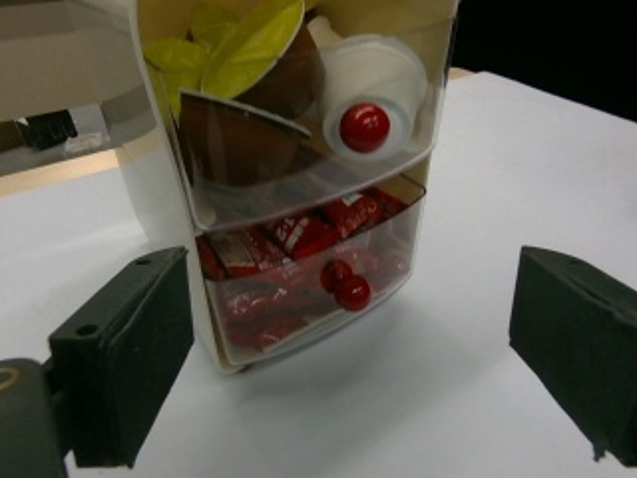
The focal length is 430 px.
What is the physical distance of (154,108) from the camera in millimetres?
128

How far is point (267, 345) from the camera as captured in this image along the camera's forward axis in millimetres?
214

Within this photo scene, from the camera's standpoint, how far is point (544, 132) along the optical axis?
457mm

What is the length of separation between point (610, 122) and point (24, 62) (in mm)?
1562

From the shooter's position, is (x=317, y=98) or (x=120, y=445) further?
(x=317, y=98)

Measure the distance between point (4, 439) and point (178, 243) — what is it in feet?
0.466

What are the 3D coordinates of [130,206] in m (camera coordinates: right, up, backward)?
(-0.159, 0.028, -0.363)

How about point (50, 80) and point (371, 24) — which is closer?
point (371, 24)

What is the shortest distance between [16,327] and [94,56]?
172 millimetres

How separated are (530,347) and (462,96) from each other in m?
0.510

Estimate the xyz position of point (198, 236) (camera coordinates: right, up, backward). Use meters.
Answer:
(-0.045, 0.001, -0.161)

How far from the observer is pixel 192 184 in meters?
0.147

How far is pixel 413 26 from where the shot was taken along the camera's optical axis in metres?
0.187

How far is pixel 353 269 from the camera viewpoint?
0.696 ft

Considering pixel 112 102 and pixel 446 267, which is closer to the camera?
pixel 112 102

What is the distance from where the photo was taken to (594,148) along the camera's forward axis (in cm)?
42.5

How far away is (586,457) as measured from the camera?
0.195 meters
